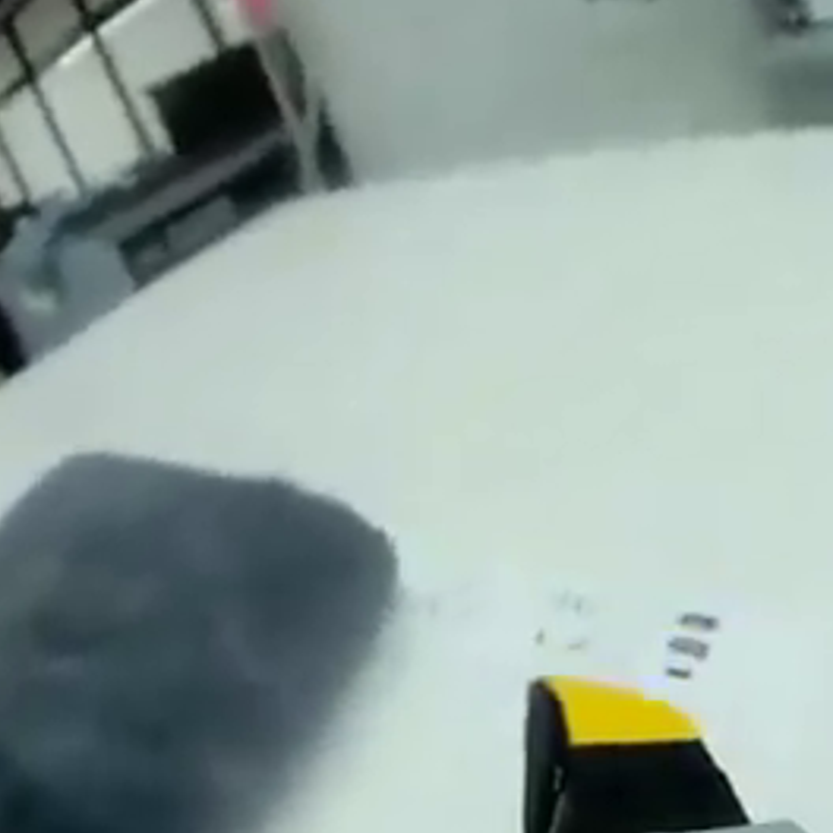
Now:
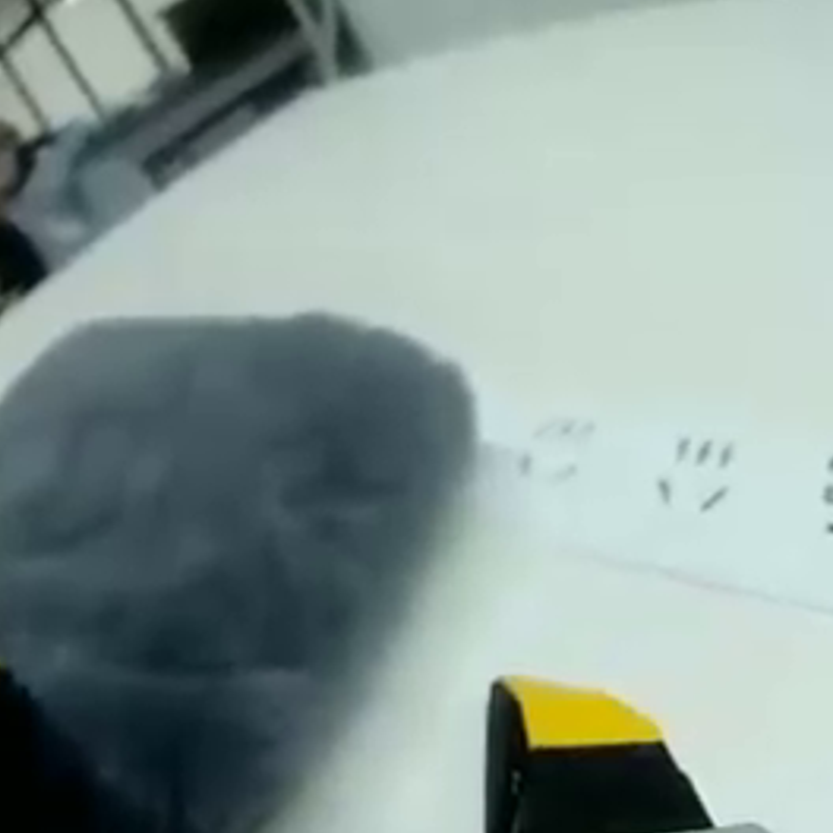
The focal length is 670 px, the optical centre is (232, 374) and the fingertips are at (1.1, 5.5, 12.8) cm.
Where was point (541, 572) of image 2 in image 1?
[439, 704]
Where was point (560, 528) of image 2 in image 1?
[456, 666]
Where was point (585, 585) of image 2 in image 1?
[470, 726]
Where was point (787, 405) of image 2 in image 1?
[681, 559]
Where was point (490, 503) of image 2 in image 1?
[404, 643]
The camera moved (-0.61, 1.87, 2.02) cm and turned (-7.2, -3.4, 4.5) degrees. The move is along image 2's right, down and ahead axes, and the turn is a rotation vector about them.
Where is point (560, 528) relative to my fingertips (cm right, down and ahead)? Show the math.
In image 1: (456, 666)
Lens distortion: too large to triangulate
Depth by eye ≈ 17.3 cm
Right of the camera ≈ 9.4 cm
Down from the camera ≈ 4.4 cm
From the fingertips = (right, down, depth) − fingertips = (9.4, 4.4, 17.3) − (1.1, 5.5, 12.8) = (8.3, -1.1, 4.5) cm
Between the fingers? no
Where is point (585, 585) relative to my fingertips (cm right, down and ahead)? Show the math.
In image 1: (470, 726)
Lens distortion: too large to triangulate
Depth by eye ≈ 15.4 cm
Right of the camera ≈ 9.4 cm
Down from the camera ≈ 5.6 cm
From the fingertips = (right, down, depth) − fingertips = (9.4, 5.6, 15.4) − (1.1, 5.5, 12.8) = (8.3, 0.1, 2.6) cm
Between the fingers? no
